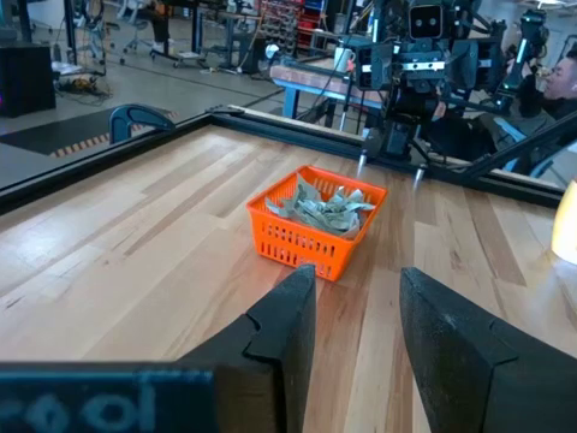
Give me the depth of the surface at 503,176.
70.6 cm
Depth difference? the surface at 27,199 vs. the surface at 266,338.
37.2 cm
Which one is deeper in the image, the surface at 11,155 or the surface at 146,78?
the surface at 146,78
I'd like to know the distance between the surface at 335,85 and the surface at 280,321.
172.4 cm
How far back from the lens is the surface at 335,85?
168.0 cm
From where this photo was taken, how far away is the surface at 280,321?
7.3 cm
